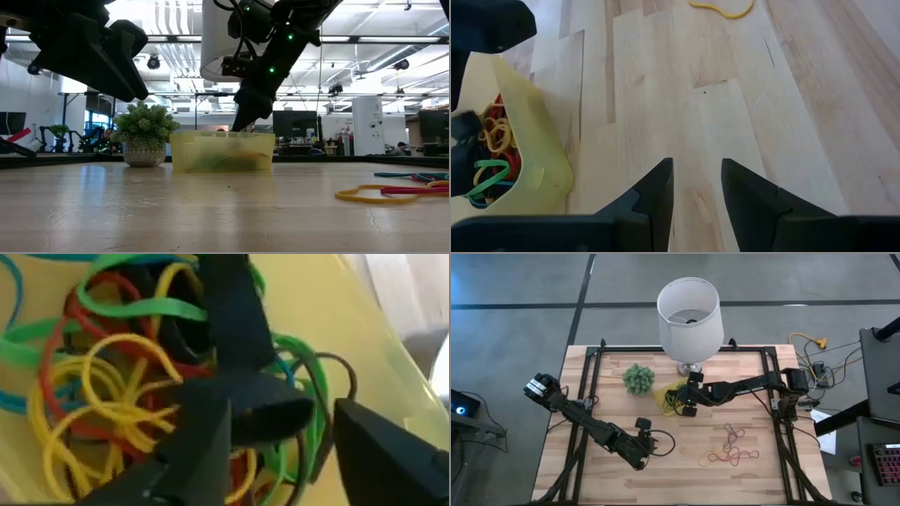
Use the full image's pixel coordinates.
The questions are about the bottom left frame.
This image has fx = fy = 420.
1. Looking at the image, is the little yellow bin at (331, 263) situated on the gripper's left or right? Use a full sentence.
From the hand's current position, the little yellow bin at (331, 263) is to the right.
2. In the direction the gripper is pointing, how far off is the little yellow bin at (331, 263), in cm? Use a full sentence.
Looking down the gripper's axis, the fingertips are behind the little yellow bin at (331, 263) by 6.2 cm.
